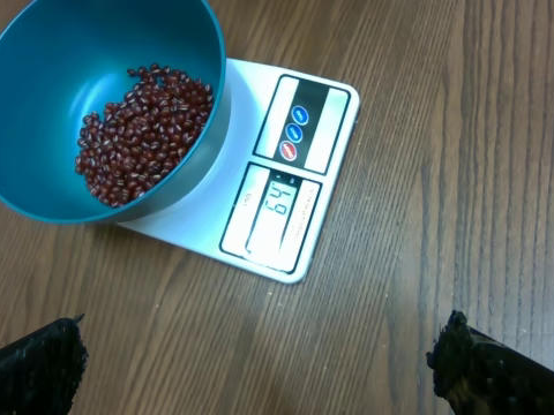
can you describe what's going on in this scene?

a teal bowl holding a pile of small dark red beans sits on a white digital kitchen scale, on a brown wooden surface. two black gripper tips poke in at the bottom corners, and the right side of the surface is mostly empty.

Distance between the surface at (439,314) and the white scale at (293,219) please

Roughly 11.3 cm.

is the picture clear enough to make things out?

yes, it's a bit soft and grainy but the main things are easy to make out.

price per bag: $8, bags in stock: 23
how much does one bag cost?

$8 per bag

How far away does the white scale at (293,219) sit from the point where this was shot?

About 26.1 cm from the camera.

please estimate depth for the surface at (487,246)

About 24.9 cm.

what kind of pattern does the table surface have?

streaky brown wood grain

